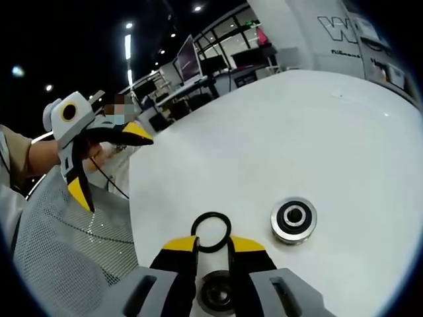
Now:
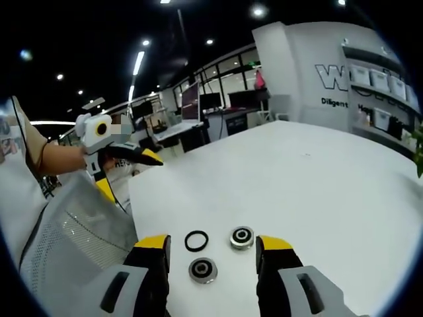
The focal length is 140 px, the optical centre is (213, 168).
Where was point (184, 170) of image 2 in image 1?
[191, 130]
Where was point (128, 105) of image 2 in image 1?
[130, 89]
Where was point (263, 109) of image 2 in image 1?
[272, 65]
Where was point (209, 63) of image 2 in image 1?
[204, 30]
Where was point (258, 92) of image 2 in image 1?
[263, 48]
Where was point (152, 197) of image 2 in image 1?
[151, 171]
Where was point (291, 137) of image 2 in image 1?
[313, 81]
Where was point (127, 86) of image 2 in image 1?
[124, 71]
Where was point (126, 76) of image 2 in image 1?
[120, 62]
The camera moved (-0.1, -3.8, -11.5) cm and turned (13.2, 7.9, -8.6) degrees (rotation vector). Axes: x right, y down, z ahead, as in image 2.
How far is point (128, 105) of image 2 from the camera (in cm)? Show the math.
Match in image 1: (130, 89)
Lens distortion: too large to triangulate
Depth by eye ≈ 332.4 cm
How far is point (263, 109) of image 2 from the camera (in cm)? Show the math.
Match in image 1: (272, 65)
Lens distortion: too large to triangulate
Depth by eye ≈ 205.1 cm
